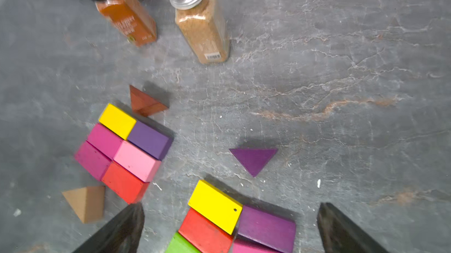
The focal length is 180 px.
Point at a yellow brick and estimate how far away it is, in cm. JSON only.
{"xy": [209, 201], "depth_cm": 21.8}
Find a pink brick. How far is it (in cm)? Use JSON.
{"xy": [131, 157], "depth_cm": 25.3}
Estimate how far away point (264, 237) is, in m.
0.197
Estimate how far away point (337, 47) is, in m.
0.256
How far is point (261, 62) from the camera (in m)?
0.272
